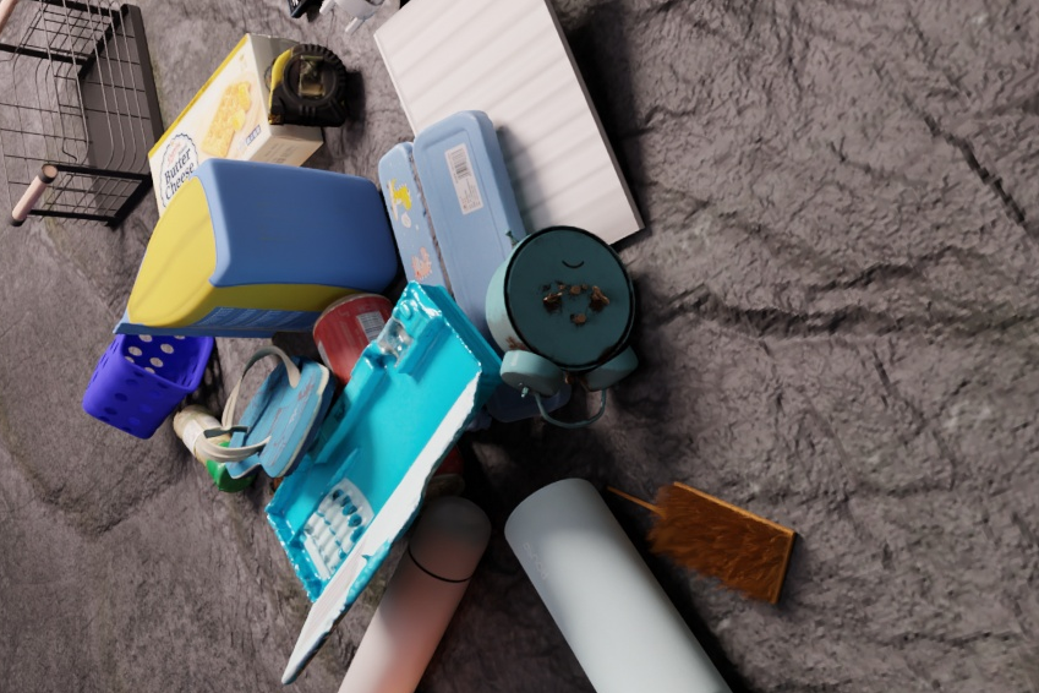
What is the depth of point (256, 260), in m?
0.858
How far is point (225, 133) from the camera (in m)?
1.000
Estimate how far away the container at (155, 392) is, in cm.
111.8
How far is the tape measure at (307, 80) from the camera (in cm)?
91.4
